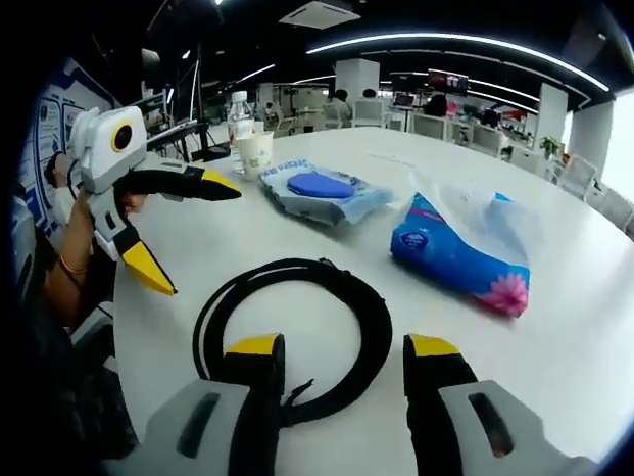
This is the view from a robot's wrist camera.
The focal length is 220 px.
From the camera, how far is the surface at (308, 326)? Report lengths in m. The depth is 0.141 m.
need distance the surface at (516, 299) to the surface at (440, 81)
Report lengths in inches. I get 138.4 in.
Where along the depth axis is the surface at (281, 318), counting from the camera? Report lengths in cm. Depth: 14.7 cm.
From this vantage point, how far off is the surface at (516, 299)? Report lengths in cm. 10.6 cm.
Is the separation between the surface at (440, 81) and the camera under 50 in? Nope
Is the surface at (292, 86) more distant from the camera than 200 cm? Yep
